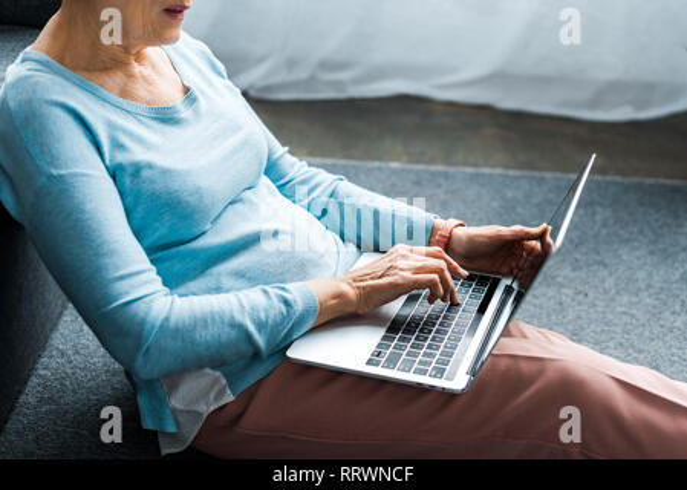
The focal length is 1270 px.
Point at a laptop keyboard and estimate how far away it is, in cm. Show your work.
Position in the image: (429, 331)
Edge pixels: (383, 368), (491, 279)
Size in pixels = sqrt((491 - 383)^2 + (368 - 279)^2) = 140 px
Physical size: about 13.6 cm
Depth = focal length * physical size / size in pixels = 1270 * 13.6 / 140 = 123.4 cm
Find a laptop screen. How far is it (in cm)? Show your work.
Position in the image: (536, 270)
Edge pixels: (473, 374), (595, 155)
Size in pixels = sqrt((595 - 473)^2 + (374 - 155)^2) = 251 px
Physical size: about 25.0 cm
Depth = focal length * physical size / size in pixels = 1270 * 25.0 / 251 = 126.5 cm
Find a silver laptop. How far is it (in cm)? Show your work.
Position in the image: (430, 326)
Edge pixels: (296, 360), (595, 155)
Size in pixels = sqrt((595 - 296)^2 + (360 - 155)^2) = 363 px
Physical size: about 35.0 cm
Depth = focal length * physical size / size in pixels = 1270 * 35.0 / 363 = 122.5 cm
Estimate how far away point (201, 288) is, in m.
1.232
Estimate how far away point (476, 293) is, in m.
1.308
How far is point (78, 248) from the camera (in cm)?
111.0
